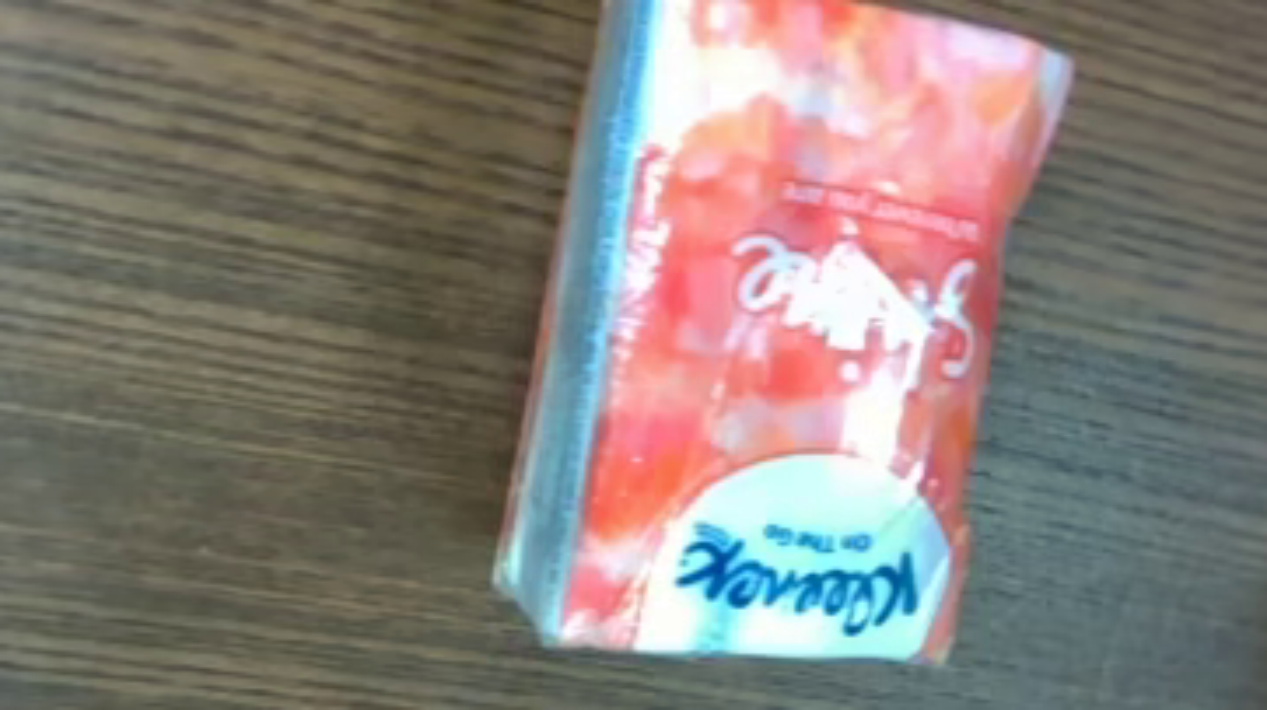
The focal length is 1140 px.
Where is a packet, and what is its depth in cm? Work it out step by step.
Pixel: (817, 131)
Edge pixels: (709, 651), (846, 1)
Apparent size = sqrt((846 - 709)^2 + (651 - 1)^2) = 664 px
Actual size: about 7.1 cm
Distance = focal length * actual size / apparent size = 1140 * 7.1 / 664 = 12.2 cm
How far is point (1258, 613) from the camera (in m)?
0.17
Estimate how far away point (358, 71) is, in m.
0.14
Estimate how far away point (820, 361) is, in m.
0.12
